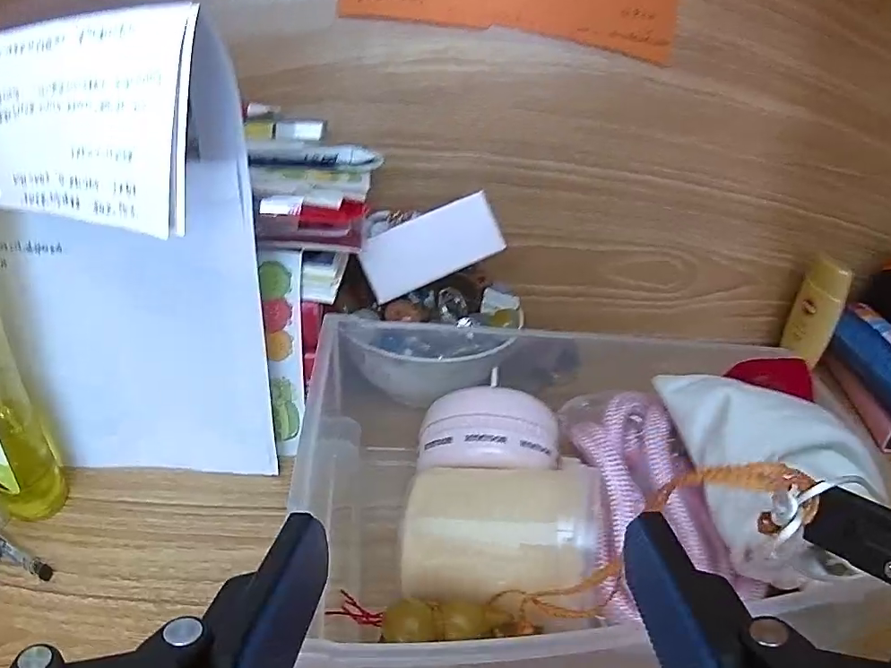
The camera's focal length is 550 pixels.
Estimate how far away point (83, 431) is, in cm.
23.0
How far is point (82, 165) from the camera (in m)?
0.131
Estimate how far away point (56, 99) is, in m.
0.119
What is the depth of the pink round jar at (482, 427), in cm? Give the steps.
True size ≈ 5.6 cm
Opposite edges: (420, 428), (558, 426)
Size in the image = √((558 − 420)² + (428 − 426)²) = 138 px
Distance = focal length × true size ÷ size in the image = 550 × 5.6 ÷ 138 = 22.3 cm
